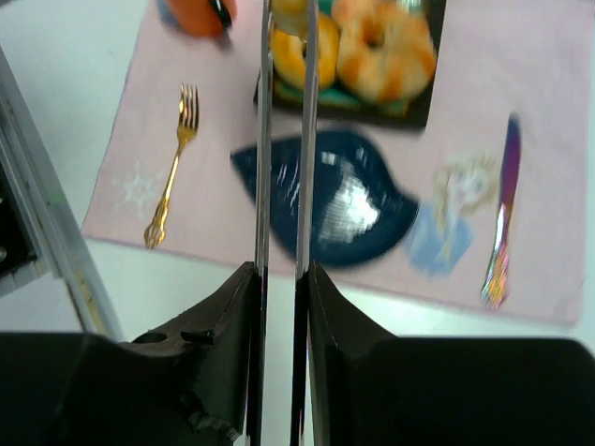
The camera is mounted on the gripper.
From where this photo was taken, how far away is the surface at (60, 194)?
=> Roughly 0.464 m.
Which one's further back, the surface at (518, 193) or the surface at (224, 288)?
=> The surface at (518, 193), by depth.
Can you tell me which is farther away, the surface at (242, 387) or the surface at (164, 111)?
=> My answer is the surface at (164, 111).
Say whether the surface at (220, 304) sits closer to the lens than the surface at (196, 234) does. (Y/N)
=> Y
